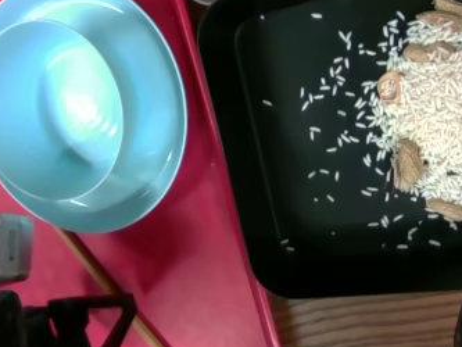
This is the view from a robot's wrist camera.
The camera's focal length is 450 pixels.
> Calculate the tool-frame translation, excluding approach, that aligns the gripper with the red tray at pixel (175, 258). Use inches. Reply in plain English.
To center the red tray at pixel (175, 258) on the tool axis, the gripper moves 2.0 inches to the left and 5.8 inches down.
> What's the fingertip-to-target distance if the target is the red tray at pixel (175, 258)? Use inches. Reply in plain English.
The red tray at pixel (175, 258) is located 10.2 inches from the end effector's fingertips.
